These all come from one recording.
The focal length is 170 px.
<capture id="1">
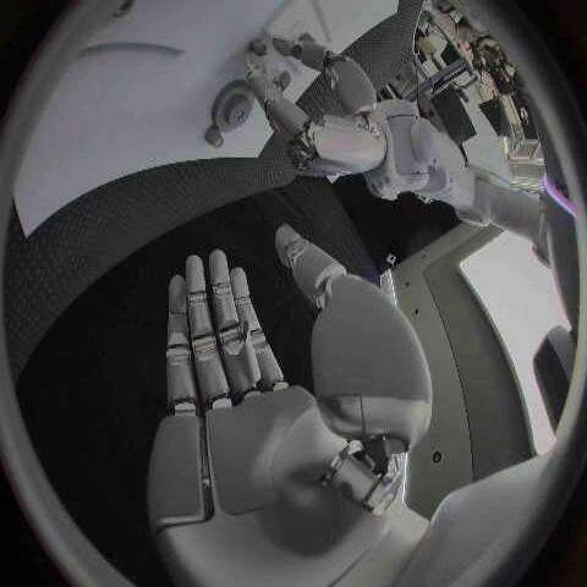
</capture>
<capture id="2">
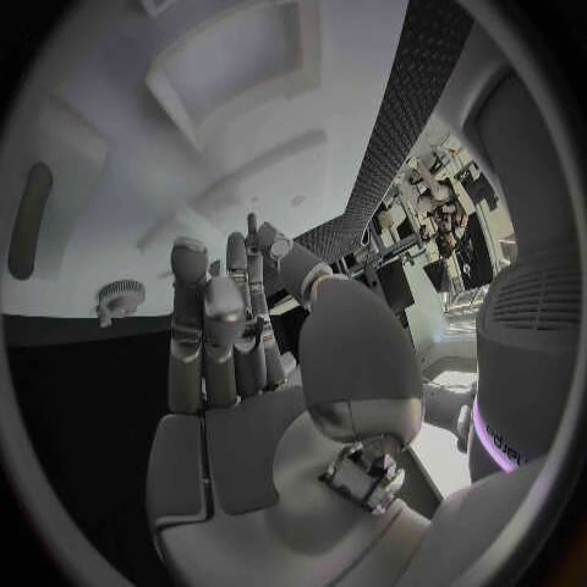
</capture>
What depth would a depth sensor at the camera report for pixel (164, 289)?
roughly 0.198 m

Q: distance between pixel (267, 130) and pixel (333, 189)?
roughly 0.114 m

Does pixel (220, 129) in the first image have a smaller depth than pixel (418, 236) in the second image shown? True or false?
true

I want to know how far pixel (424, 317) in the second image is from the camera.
roughly 3.178 m

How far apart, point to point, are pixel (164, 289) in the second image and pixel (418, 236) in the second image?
roughly 1.486 m

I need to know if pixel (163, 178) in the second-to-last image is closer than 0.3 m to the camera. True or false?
true

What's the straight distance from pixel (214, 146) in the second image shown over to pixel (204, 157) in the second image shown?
roughly 0.008 m

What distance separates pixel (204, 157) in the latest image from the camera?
roughly 0.081 m

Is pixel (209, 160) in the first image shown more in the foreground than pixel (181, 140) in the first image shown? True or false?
false

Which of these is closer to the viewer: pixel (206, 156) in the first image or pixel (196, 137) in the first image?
pixel (196, 137) in the first image

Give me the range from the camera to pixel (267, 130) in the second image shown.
roughly 0.084 m

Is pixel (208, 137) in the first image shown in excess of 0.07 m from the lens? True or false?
true

